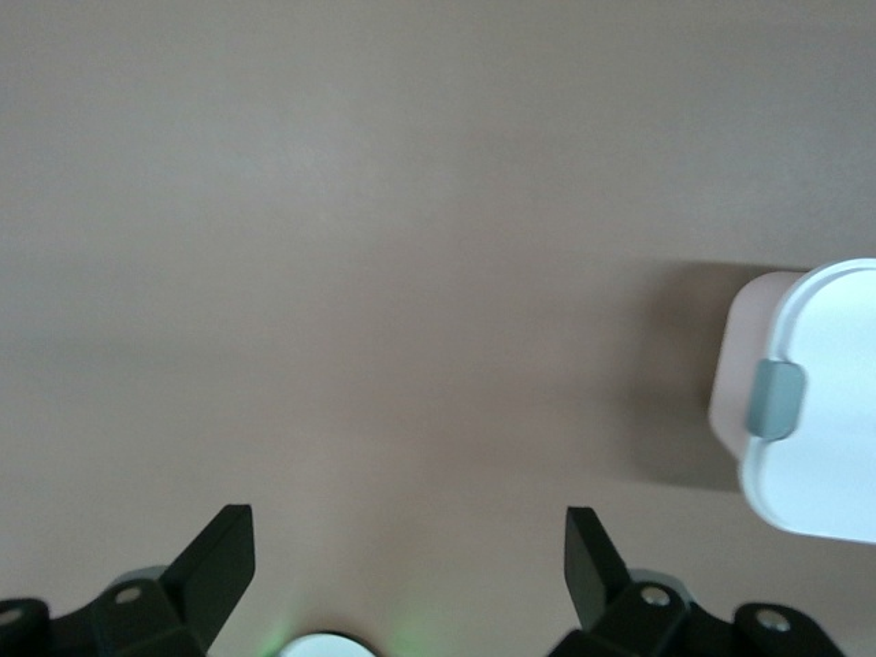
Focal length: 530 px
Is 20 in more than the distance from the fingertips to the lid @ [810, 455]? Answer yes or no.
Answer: yes
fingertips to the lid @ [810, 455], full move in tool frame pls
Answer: 12.4 in right / 2.4 in down / 10.5 in forward
